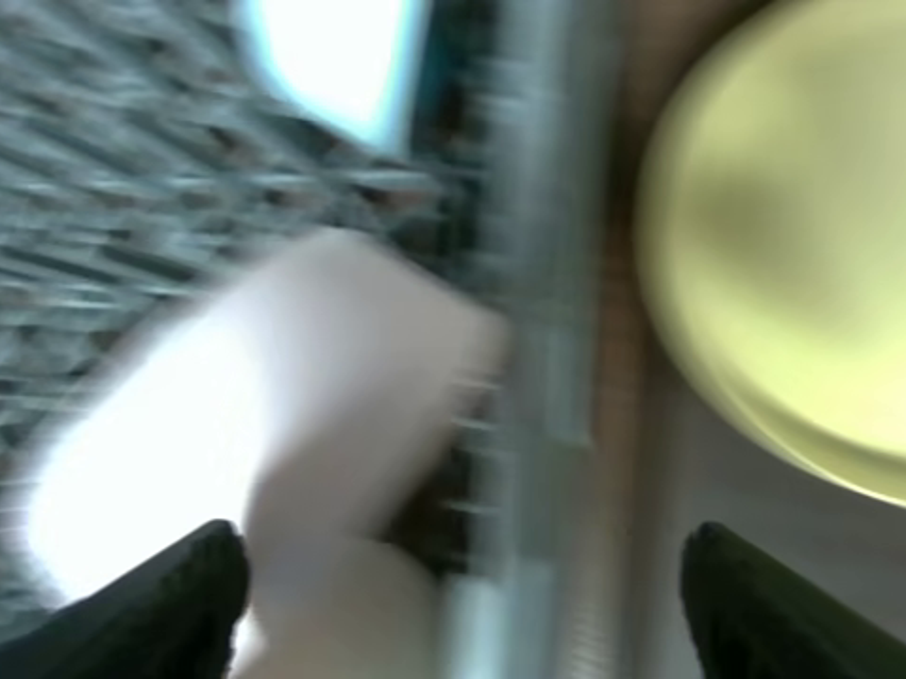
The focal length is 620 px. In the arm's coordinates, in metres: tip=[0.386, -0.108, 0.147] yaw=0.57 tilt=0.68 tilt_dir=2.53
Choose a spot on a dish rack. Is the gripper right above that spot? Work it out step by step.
Dish rack: at (80, 166)
Spot straight below the gripper: (518, 517)
Gap right in the picture ≈ -0.250 m
Gap up in the picture ≈ 0.160 m
Picture right, in the arm's axes = (cos(yaw), sin(yaw)) = (cos(0.57), sin(0.57)) = (0.842, 0.540)
Picture up, in the arm's axes = (-sin(yaw), cos(yaw)) = (-0.540, 0.842)
Move = gap right × picture right + gap up × picture up = -0.250 × (0.842, 0.540) + 0.160 × (-0.540, 0.842) = (-0.297, 0.000) m
Goal = tip + move = (0.386, -0.108) + (-0.297, 0.000) = (0.089, -0.108) m
Distance to move = √((-0.297)² + 0.000²) = 0.297 m
Lined up (within 0.02 m)? 0.297 ≥ 0.02, so no
